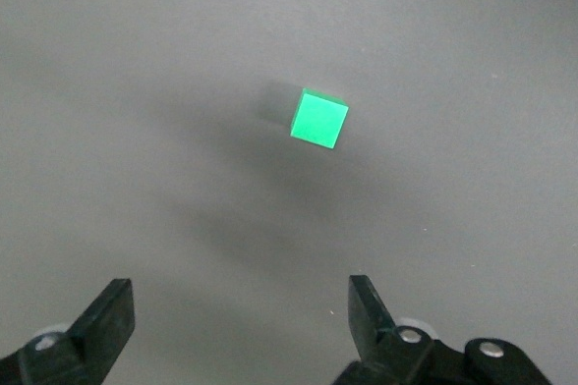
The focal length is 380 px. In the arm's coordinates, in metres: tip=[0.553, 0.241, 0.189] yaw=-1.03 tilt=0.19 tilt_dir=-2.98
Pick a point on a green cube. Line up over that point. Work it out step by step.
Green cube: pixel (320, 113)
Going straight down, the gripper lands at: (269, 172)
Offset right in the picture ≈ 0.044 m
Offset up in the picture ≈ 0.059 m
Picture right, in the arm's axes = (cos(yaw), sin(yaw)) = (cos(-1.03), sin(-1.03)) = (0.515, -0.857)
Picture up, in the arm's axes = (-sin(yaw), cos(yaw)) = (0.857, 0.515)
Move = offset right × picture right + offset up × picture up = 0.044 × (0.515, -0.857) + 0.059 × (0.857, 0.515) = (0.073, -0.007) m
Goal = tip + move = (0.553, 0.241) + (0.073, -0.007) = (0.626, 0.234) m
Distance to move = √(0.073² + (-0.007)²) = 0.073 m
Already lined up (within 0.02 m)? 0.073 ≥ 0.02, so no
